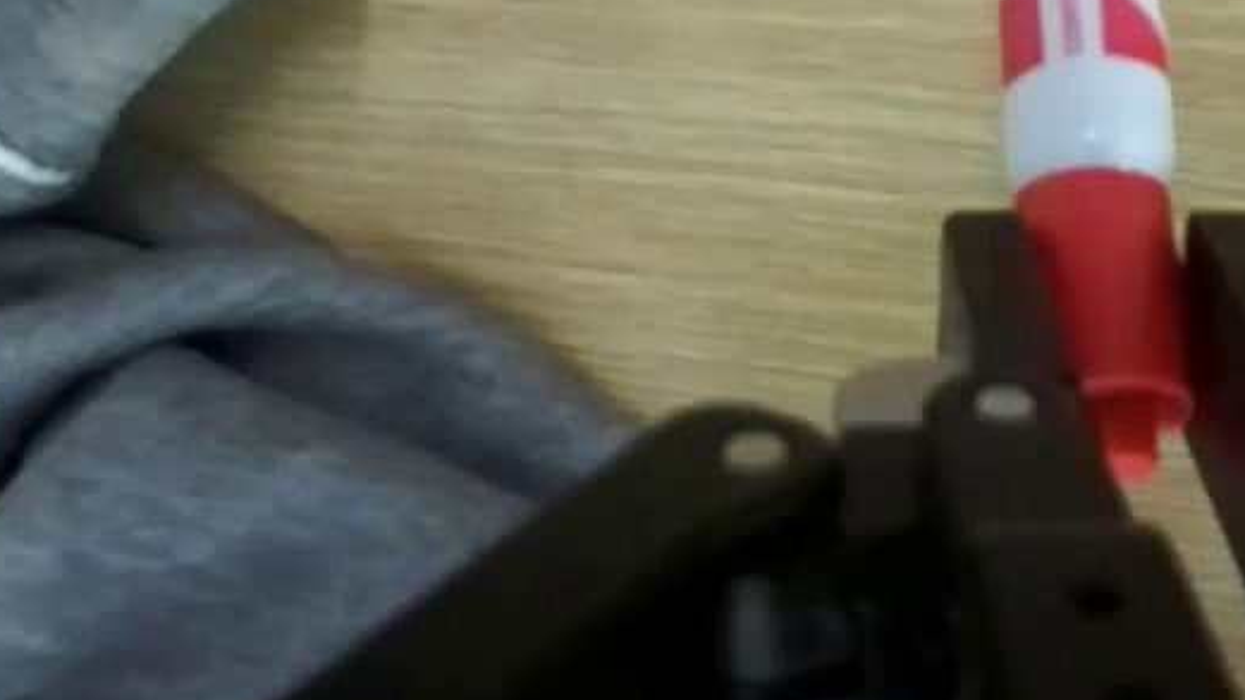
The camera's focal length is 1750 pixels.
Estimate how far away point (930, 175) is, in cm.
25.0
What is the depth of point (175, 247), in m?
0.251
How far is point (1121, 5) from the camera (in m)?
0.176
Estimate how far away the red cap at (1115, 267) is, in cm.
16.7
